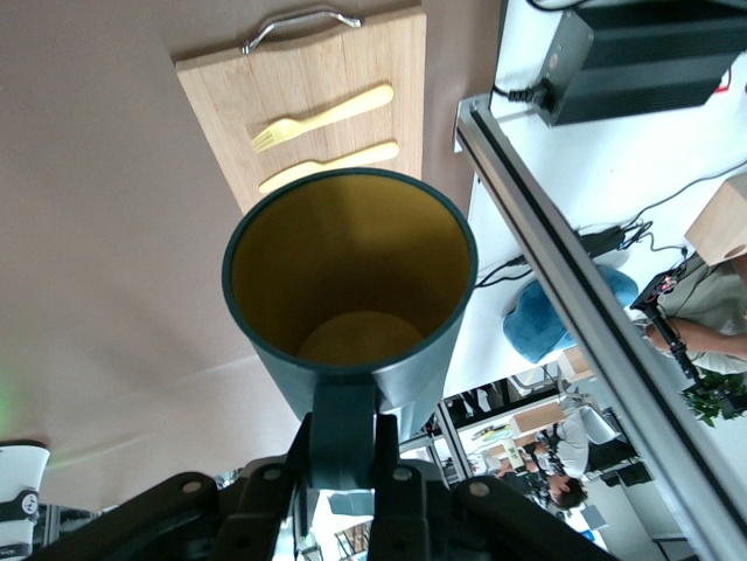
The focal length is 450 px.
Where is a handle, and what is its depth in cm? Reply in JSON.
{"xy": [377, 96], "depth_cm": 47.8}
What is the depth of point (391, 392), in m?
0.14
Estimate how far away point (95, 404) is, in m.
0.88
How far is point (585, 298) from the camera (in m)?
0.41
